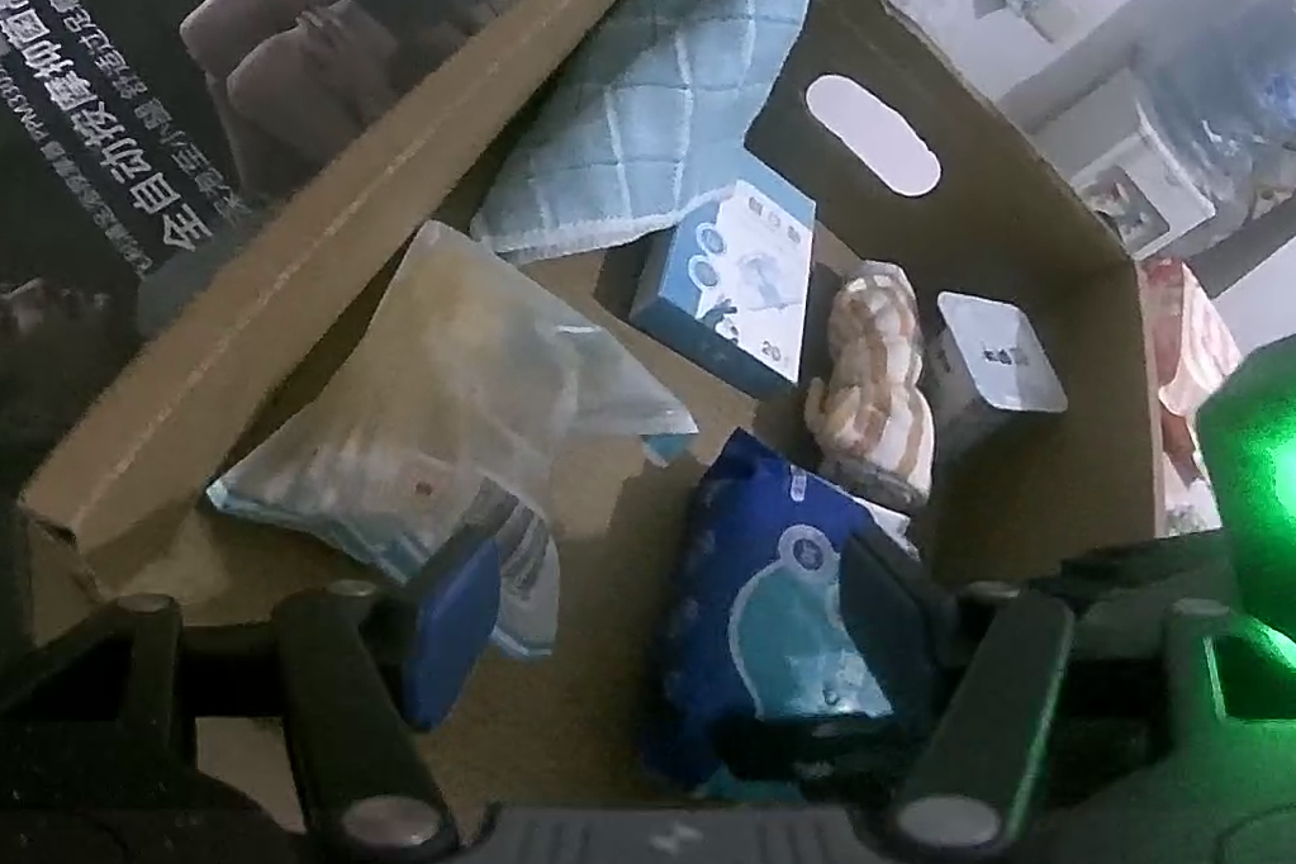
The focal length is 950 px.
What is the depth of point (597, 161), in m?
0.317
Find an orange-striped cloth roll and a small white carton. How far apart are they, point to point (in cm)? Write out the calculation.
Orange-striped cloth roll: at (872, 375), depth ≈ 37.6 cm
Small white carton: at (998, 369), depth ≈ 39.2 cm
Offset in the image plane ≈ 6.0 cm
Depth offset = 39.2 - 37.6 = 1.6 cm
Distance = √(offset in the image plane² + depth offset²) = √(6.0² + 1.6²) = 6.2 cm
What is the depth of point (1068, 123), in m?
1.751
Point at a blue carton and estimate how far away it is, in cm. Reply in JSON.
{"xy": [737, 286], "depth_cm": 37.3}
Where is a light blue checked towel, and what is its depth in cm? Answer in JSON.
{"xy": [675, 70], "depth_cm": 32.9}
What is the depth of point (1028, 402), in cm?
39.0
